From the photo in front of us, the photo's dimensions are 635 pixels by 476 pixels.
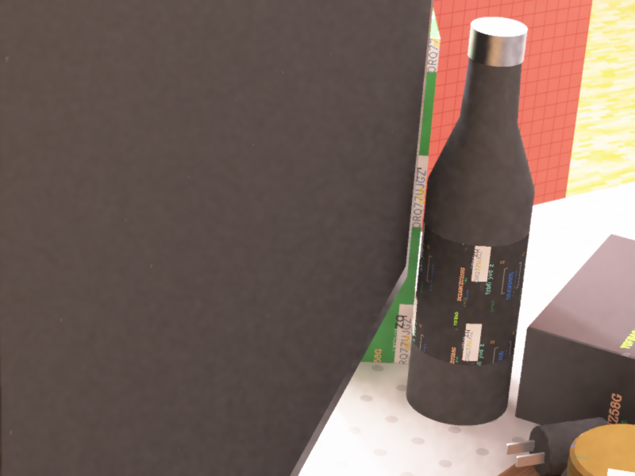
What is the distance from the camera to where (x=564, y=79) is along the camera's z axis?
1.661 meters

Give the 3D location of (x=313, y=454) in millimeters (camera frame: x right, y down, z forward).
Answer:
(-2, 120, 1008)

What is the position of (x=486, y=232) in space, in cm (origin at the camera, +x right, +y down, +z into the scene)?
(9.2, -0.3, 99.2)

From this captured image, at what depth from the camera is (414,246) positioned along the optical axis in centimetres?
107.0

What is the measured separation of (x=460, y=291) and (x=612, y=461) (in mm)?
189

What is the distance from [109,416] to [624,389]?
50.7cm

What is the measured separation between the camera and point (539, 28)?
1617mm

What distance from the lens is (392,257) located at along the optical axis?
0.992m

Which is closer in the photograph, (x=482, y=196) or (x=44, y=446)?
(x=44, y=446)

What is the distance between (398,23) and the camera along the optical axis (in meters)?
0.894

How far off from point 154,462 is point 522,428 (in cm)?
45.9

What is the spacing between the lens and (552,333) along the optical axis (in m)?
1.026

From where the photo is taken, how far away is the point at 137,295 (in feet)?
1.881

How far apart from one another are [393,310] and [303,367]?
0.882 feet

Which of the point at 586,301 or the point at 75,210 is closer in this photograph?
the point at 75,210

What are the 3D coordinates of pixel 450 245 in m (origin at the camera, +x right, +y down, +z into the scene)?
(0.073, 0.004, 1.000)

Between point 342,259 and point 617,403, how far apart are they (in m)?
0.236

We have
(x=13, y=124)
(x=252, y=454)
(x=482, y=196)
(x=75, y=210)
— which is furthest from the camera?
(x=482, y=196)

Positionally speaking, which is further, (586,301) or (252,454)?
(586,301)

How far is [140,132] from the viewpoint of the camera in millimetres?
548

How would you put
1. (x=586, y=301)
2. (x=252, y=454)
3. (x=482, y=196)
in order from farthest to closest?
(x=586, y=301), (x=482, y=196), (x=252, y=454)

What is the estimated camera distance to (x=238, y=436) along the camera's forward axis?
73.1cm

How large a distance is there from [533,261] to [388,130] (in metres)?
0.350
